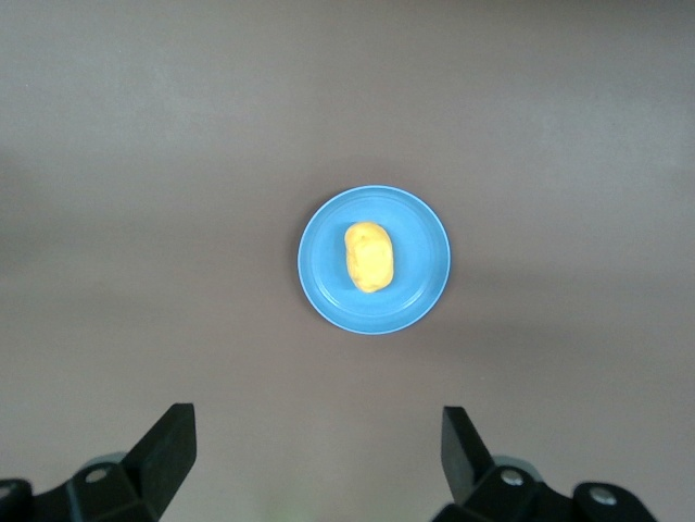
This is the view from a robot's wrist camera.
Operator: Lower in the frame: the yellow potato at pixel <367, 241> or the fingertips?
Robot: the fingertips
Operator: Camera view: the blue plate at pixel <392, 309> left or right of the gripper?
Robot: right
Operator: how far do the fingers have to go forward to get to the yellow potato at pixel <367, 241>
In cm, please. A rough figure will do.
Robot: 36
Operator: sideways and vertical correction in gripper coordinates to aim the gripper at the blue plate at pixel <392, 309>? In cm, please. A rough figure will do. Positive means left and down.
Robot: (-7, 5)
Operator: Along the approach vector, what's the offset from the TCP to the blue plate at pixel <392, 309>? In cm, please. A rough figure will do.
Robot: 41
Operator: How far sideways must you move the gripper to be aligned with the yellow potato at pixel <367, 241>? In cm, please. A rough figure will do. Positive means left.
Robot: -4
